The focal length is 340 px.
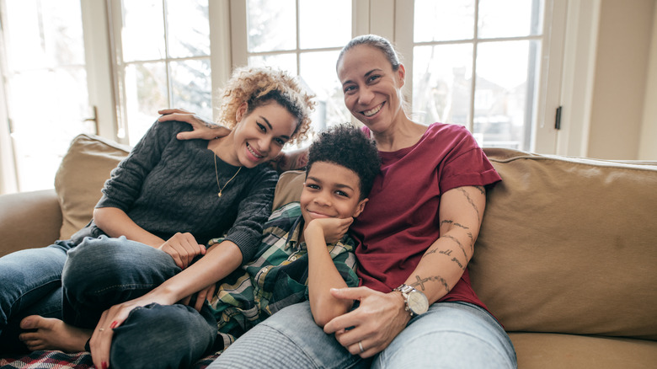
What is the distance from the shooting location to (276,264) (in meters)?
1.02

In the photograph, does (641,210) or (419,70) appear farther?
(419,70)

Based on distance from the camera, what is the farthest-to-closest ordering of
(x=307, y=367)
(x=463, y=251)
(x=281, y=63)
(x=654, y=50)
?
(x=281, y=63)
(x=654, y=50)
(x=463, y=251)
(x=307, y=367)

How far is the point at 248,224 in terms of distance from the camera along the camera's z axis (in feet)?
3.49

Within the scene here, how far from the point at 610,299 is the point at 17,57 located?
363cm

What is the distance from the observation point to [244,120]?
47.2 inches

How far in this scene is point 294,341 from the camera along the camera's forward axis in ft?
2.30

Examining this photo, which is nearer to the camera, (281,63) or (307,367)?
(307,367)

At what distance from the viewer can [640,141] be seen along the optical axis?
4.79 ft

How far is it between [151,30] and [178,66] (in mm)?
298

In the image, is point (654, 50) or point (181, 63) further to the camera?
point (181, 63)

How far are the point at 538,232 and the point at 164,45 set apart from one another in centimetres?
222

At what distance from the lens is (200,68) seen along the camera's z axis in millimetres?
2059

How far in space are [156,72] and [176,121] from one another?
1145 millimetres

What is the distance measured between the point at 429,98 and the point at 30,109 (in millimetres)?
2832

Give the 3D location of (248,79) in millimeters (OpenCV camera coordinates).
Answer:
(-293, -386, 1255)

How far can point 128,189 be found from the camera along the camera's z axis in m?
1.15

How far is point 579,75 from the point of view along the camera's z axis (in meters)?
1.52

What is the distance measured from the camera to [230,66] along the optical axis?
2.00 metres

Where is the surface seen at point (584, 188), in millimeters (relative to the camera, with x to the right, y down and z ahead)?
(703, 10, 936)

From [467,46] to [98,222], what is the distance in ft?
5.67

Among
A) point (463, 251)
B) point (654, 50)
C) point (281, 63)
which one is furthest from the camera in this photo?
point (281, 63)

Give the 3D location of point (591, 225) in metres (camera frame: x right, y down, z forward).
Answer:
(0.69, 0.11, 0.89)
